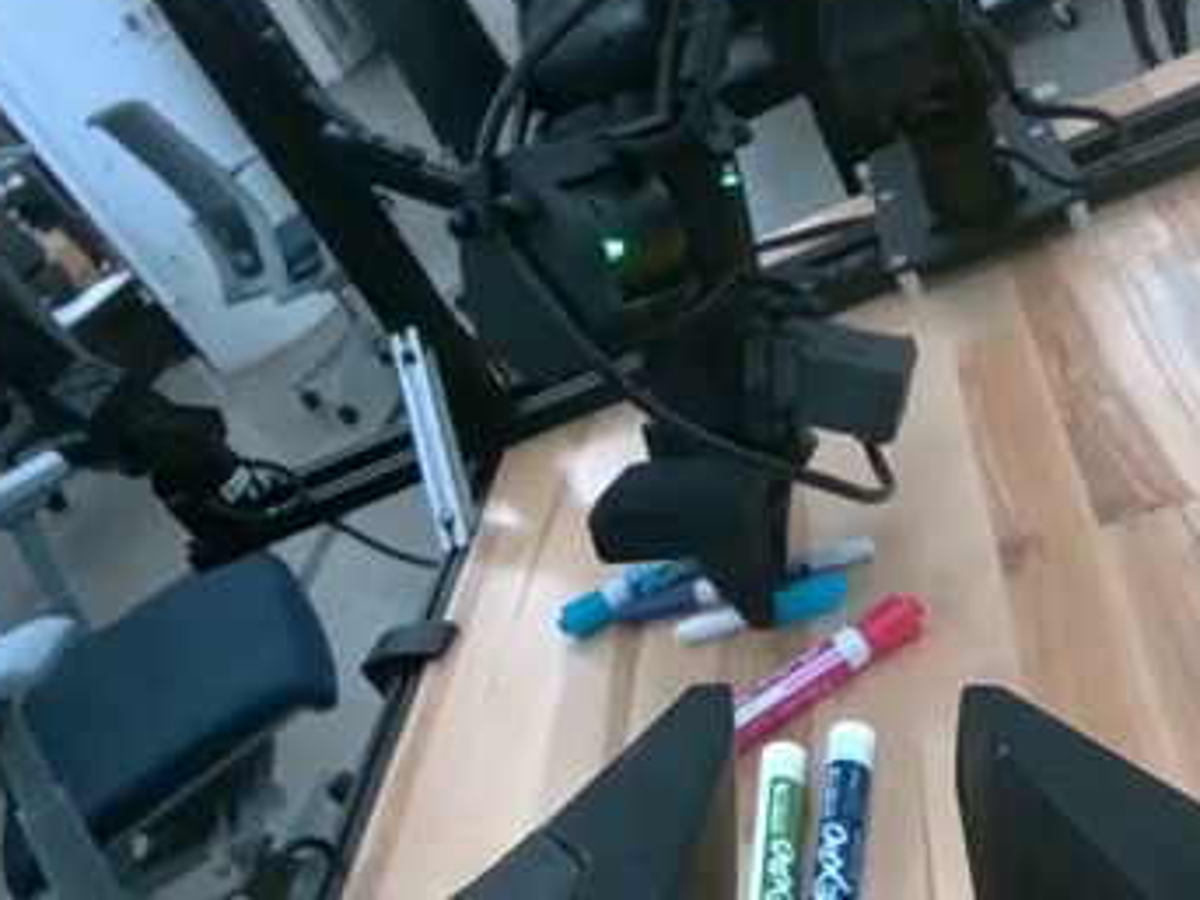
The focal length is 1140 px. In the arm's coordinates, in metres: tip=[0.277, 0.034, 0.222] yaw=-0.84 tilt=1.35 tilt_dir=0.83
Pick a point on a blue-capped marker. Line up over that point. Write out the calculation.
Blue-capped marker: at (841, 852)
Going straight down, the gripper lands: below the picture
Error right in the picture ≈ -0.069 m
Error up in the picture ≈ 0.176 m
Picture right, in the arm's axes = (cos(yaw), sin(yaw)) = (cos(-0.84), sin(-0.84)) = (0.667, -0.745)
Picture up, in the arm's axes = (-sin(yaw), cos(yaw)) = (0.745, 0.667)
Move = error right × picture right + error up × picture up = -0.069 × (0.667, -0.745) + 0.176 × (0.745, 0.667) = (0.085, 0.169) m
New position = tip + move = (0.277, 0.034) + (0.085, 0.169) = (0.362, 0.203) m
Length of the move = √(0.085² + 0.169²) = 0.189 m
Lined up before the move (within 0.02 m)? 0.189 ≥ 0.02, so no
